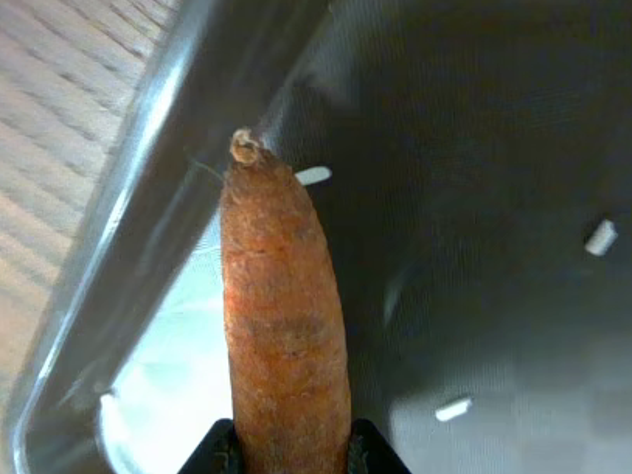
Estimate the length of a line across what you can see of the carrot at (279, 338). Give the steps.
True size ≈ 1.8 cm
Edges: (228, 343), (344, 333)
Size in the image = √((344 - 228)² + (343 - 333)²) = 116 px
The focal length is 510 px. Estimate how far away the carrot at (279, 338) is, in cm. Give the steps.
Distance = focal length · true size / size in the image = 510 · 1.8 / 116 = 7.9 cm
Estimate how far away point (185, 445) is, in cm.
12.0
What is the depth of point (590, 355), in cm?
8.6
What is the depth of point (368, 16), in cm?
6.6
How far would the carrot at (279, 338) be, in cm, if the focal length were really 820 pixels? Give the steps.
Distance = focal length · true size / size in the image = 820 · 1.8 / 116 = 12.7 cm
